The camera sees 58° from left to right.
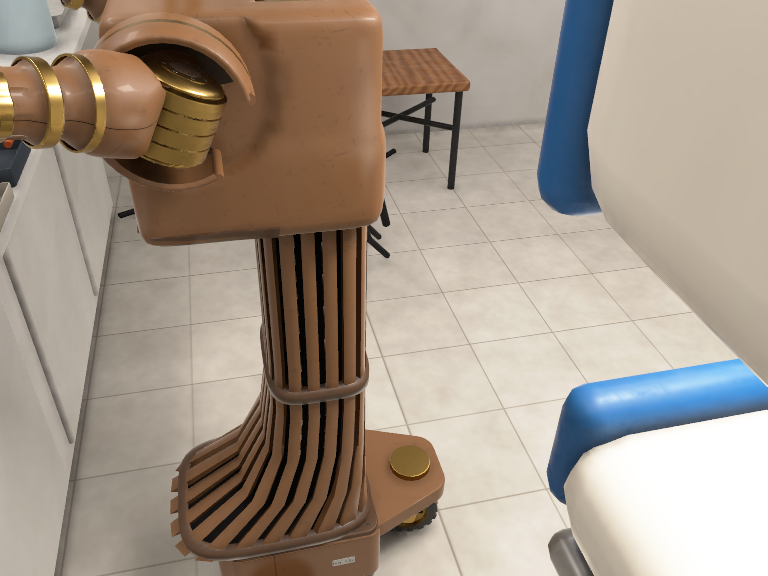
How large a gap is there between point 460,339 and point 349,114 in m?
1.593

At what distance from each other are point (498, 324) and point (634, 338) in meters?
0.489

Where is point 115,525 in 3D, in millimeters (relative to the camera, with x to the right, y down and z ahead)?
(-705, 624, 1802)

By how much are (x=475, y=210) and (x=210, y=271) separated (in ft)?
4.126

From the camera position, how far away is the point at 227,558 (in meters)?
1.449

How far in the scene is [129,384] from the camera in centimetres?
223.1

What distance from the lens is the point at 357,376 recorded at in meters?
1.322

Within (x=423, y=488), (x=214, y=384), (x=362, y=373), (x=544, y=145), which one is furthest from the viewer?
(x=214, y=384)

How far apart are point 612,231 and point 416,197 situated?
3.024 feet

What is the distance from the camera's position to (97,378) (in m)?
2.250

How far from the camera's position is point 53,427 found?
5.803ft

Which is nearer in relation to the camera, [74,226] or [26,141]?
[26,141]

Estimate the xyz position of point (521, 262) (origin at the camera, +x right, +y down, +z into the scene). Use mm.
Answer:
(576, -107, 2874)

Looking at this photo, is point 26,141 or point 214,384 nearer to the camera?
point 26,141

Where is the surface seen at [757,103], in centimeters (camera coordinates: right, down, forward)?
(19.3, -9.5, 35.4)

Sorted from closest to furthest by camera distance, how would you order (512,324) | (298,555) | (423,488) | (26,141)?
1. (26,141)
2. (298,555)
3. (423,488)
4. (512,324)

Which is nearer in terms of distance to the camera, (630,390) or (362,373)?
(630,390)

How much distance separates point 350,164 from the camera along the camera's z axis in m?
0.994

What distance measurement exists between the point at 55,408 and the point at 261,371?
66.9 cm

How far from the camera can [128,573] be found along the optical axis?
1692mm

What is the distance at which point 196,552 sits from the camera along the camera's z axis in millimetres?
1447

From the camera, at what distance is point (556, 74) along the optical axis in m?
0.582

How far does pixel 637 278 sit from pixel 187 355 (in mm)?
1785
